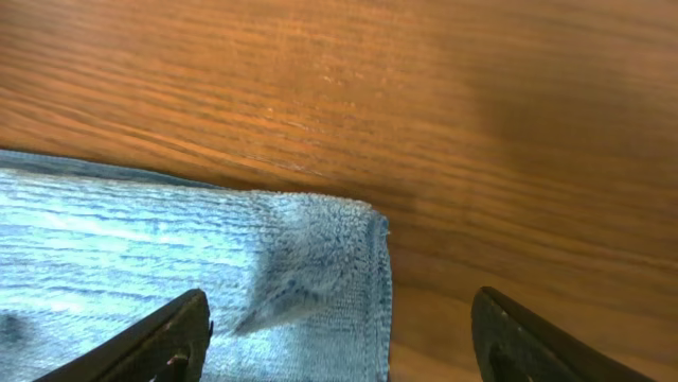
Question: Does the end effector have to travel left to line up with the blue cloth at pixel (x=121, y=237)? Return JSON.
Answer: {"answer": true}

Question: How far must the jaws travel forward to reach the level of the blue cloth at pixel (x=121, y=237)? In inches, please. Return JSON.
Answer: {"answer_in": 1.6}

